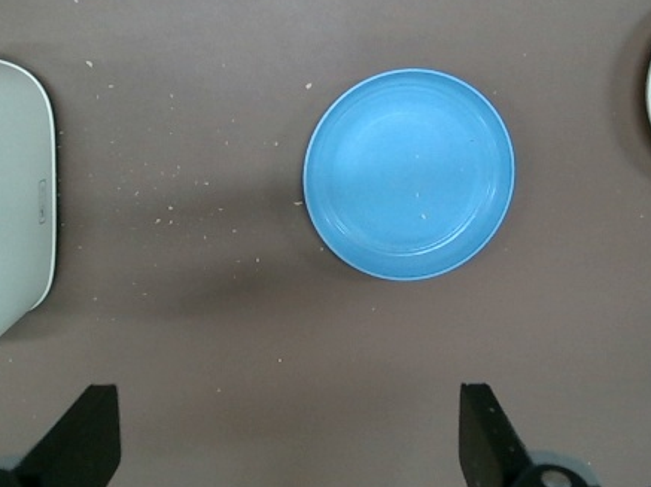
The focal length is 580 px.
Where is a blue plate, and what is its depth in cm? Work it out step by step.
Pixel: (410, 160)
Endpoints: (408, 69), (408, 279)
Size in pixels = 279 − 69 = 210 px
Actual size ≈ 19.9 cm
Depth = focal length × actual size / size in pixels = 580 × 19.9 / 210 = 55.0 cm
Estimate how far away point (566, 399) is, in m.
0.615
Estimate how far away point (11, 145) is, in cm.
42.7
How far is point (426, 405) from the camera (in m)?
0.601
